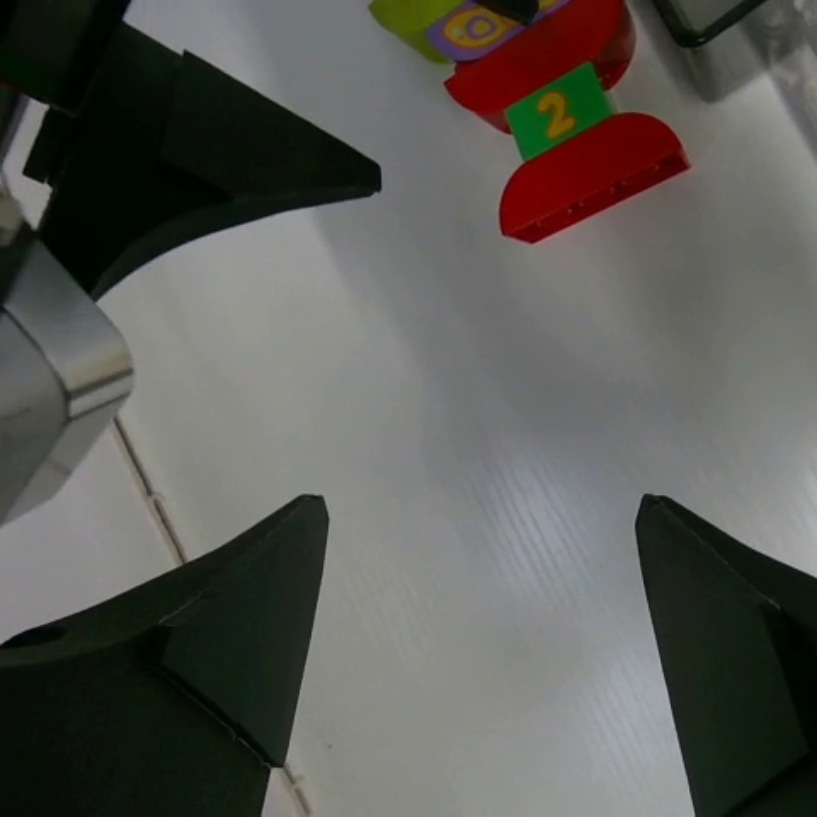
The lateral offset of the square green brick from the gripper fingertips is 29 mm right.
